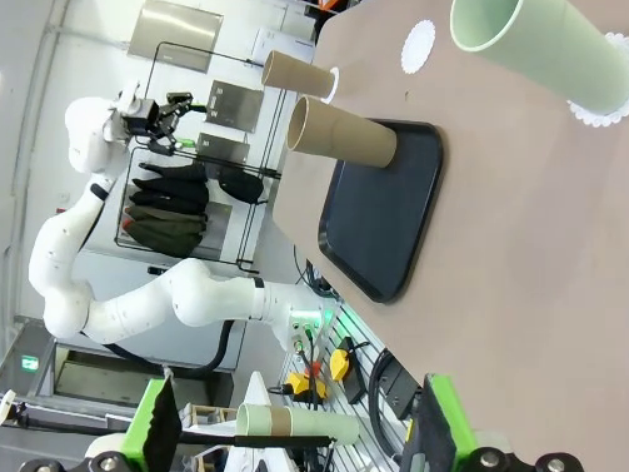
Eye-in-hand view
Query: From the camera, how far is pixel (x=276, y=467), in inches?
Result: 41.4 inches, roughly.
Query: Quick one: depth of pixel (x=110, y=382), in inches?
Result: Looks like 193.1 inches.
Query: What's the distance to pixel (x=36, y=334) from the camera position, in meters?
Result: 4.275 meters, roughly.
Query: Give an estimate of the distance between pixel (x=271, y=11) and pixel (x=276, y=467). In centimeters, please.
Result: About 435.2 centimeters.
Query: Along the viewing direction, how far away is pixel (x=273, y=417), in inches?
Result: Approximately 32.4 inches.
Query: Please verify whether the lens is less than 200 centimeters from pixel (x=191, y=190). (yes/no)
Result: no
